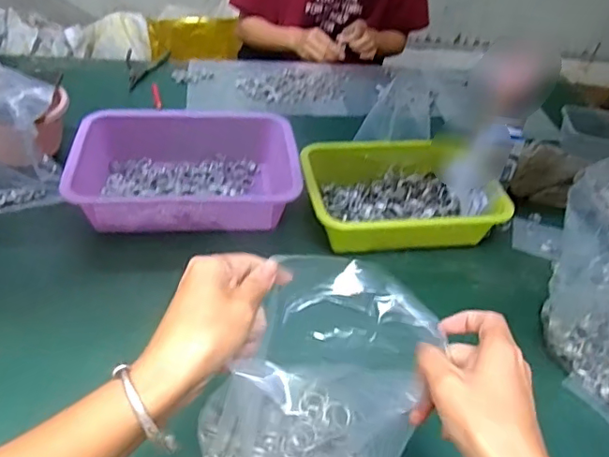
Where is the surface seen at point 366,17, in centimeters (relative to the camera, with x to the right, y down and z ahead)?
(15.1, -51.0, 131.8)

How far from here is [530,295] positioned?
0.707 metres

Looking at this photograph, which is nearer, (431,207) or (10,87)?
(10,87)

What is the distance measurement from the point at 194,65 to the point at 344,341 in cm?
88.1

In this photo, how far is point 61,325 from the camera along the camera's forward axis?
2.175 ft

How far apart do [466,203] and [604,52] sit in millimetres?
1955

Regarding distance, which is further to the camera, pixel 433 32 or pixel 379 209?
pixel 433 32

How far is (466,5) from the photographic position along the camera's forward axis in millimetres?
2129

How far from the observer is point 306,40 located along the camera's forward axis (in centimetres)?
118.5

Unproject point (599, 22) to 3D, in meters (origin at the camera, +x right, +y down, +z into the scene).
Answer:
(1.199, -0.837, 2.218)

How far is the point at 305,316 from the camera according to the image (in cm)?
40.0

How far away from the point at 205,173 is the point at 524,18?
1.886 m

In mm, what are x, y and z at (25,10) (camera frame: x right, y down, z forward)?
(-885, -692, 1732)

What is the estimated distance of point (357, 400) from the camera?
45.0 cm

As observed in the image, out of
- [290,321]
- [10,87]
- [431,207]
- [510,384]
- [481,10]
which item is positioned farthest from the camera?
[481,10]

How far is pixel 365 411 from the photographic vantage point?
445mm

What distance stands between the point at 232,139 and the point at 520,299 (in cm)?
48.2

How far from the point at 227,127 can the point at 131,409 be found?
0.625 metres

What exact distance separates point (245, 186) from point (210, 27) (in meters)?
0.950

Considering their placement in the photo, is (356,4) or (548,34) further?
(548,34)

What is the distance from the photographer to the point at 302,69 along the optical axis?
1157 mm

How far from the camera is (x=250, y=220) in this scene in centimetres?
73.7

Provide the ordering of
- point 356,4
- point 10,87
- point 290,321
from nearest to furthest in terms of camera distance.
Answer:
point 290,321 < point 10,87 < point 356,4
